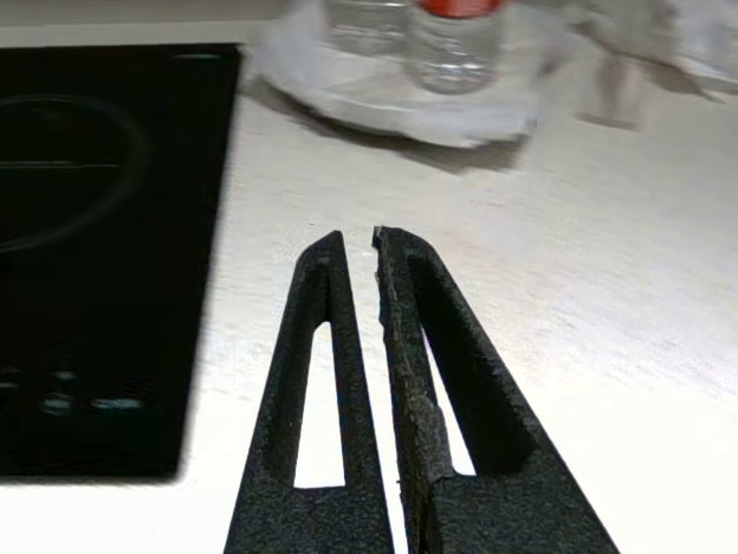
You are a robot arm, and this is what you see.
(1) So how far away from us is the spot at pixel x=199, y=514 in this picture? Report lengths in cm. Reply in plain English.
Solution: In camera coordinates, the spot at pixel x=199, y=514 has a depth of 34.2 cm.
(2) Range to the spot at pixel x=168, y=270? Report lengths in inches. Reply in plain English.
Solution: The spot at pixel x=168, y=270 lies at roughly 17.7 in from the camera.
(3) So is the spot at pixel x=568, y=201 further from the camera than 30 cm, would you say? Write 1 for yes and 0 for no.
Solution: 1
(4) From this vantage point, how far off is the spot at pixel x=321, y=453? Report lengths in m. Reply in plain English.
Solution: Measured from the camera, the spot at pixel x=321, y=453 is 0.353 m away.
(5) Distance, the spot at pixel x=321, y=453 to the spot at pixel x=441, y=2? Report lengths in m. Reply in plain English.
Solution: distance from the spot at pixel x=321, y=453 to the spot at pixel x=441, y=2 is roughly 0.313 m
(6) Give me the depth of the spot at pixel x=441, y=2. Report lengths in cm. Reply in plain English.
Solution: Along the camera's viewing axis, the spot at pixel x=441, y=2 is 50.7 cm out.
